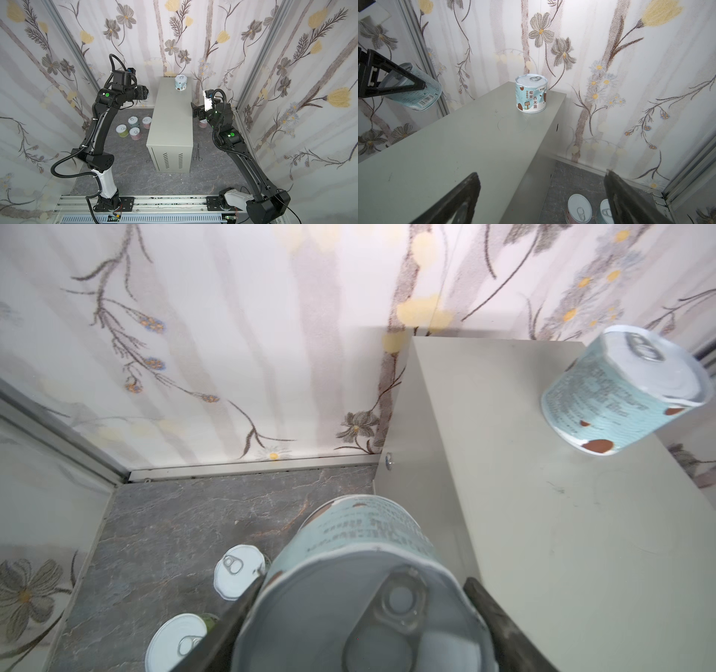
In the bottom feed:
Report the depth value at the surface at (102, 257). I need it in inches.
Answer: Around 10.0 in.
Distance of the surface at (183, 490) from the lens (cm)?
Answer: Somewhere near 50.5 cm.
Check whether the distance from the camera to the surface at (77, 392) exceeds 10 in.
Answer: Yes
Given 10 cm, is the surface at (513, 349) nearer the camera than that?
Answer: No
